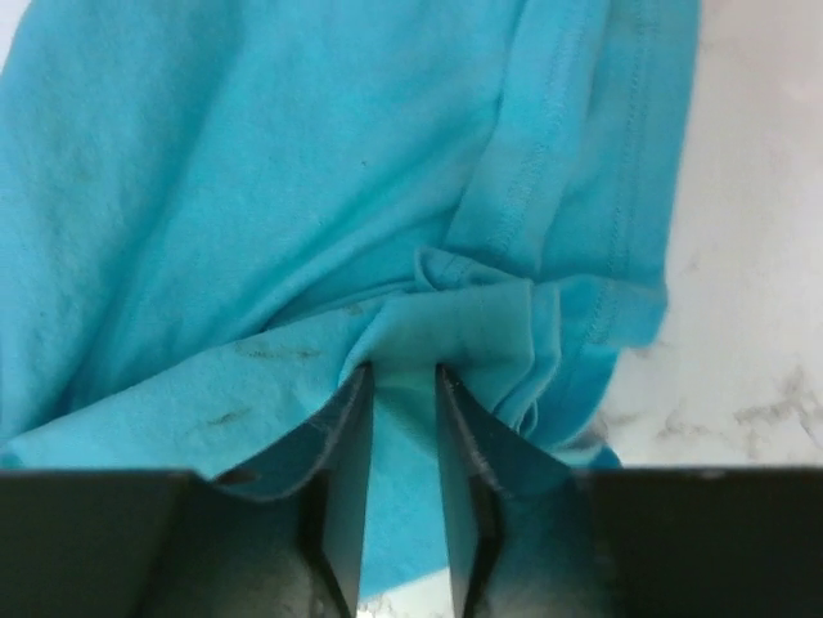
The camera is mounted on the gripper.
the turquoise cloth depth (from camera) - 0.153 meters
